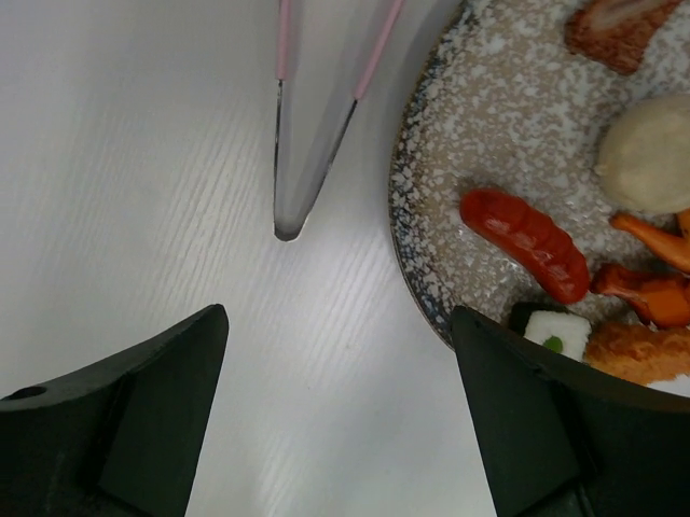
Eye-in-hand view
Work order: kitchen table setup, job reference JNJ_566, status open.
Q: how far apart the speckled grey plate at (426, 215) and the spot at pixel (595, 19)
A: 0.126 meters
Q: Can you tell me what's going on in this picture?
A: Two dark gripper fingers reach over a pale table holding pink-and-metal tongs and a speckled plate with several food items, including a red sausage-shaped piece.
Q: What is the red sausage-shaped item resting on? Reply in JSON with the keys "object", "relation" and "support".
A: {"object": "red sausage-shaped item", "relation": "on", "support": "speckled plate"}
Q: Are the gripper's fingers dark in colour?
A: Yes, they are dark.
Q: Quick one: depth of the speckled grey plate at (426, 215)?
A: 0.237 meters
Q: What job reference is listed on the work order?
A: JNJ_566
